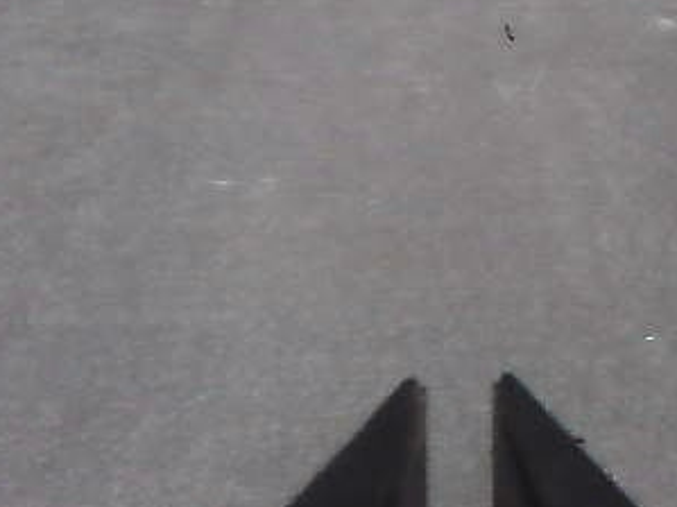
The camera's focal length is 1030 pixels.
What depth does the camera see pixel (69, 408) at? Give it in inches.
About 11.8 in from the camera.
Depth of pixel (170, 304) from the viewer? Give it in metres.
The depth is 0.331 m.
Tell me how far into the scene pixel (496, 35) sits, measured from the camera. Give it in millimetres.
Estimated at 475 mm.
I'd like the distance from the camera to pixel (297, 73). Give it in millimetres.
The camera is 451 mm from pixel (297, 73).
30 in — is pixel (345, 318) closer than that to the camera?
yes
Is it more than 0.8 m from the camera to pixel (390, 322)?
no
